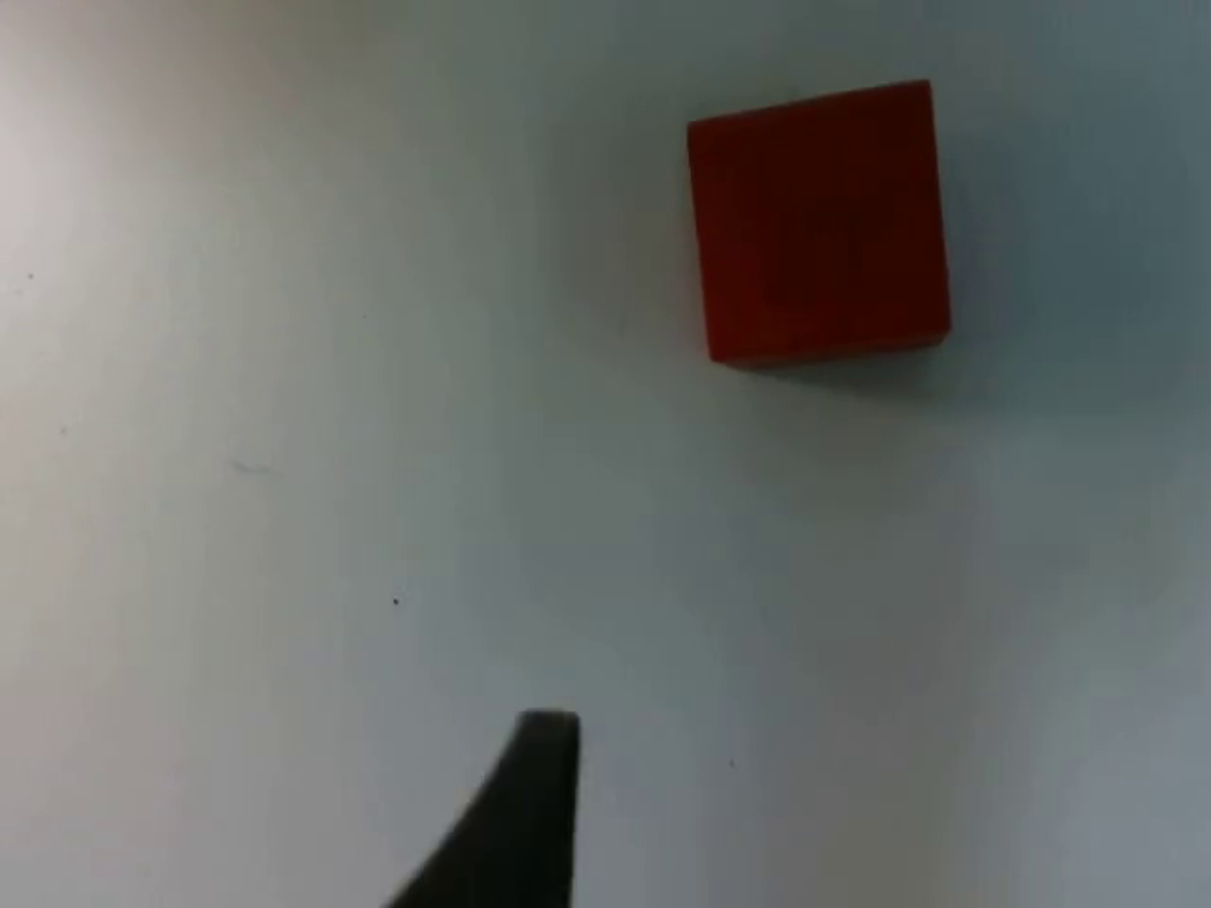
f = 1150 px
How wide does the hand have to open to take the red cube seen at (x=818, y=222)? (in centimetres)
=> 4.8 centimetres
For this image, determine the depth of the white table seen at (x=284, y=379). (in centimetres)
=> 31.7 centimetres
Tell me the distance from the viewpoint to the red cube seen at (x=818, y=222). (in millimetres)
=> 233 millimetres
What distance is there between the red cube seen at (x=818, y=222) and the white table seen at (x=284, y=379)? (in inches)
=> 6.2 inches
